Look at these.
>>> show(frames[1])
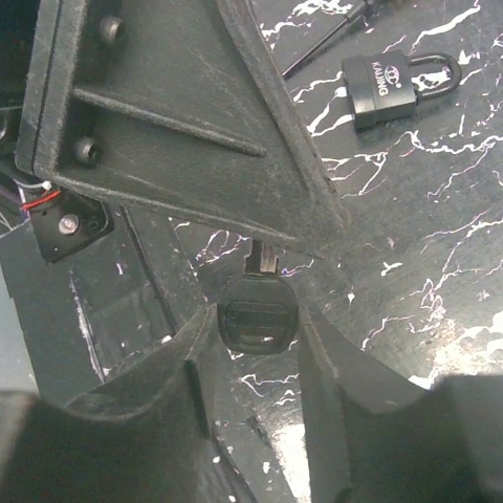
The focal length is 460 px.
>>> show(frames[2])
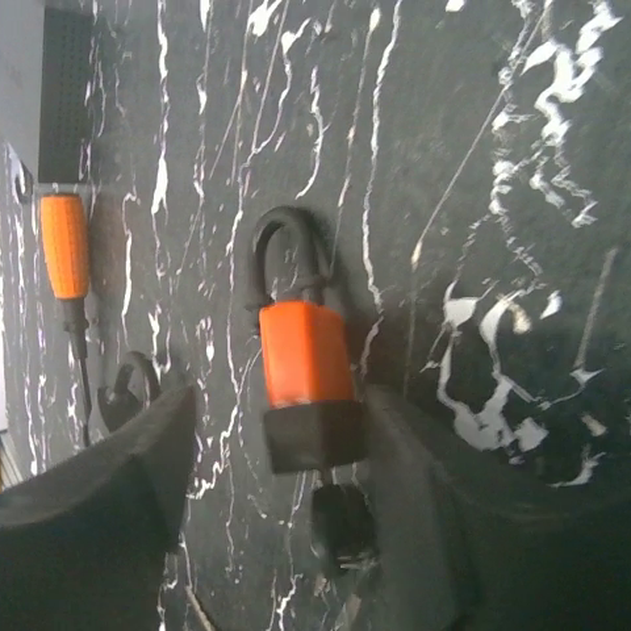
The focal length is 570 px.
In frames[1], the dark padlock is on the right.
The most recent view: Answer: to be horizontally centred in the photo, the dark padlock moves right.
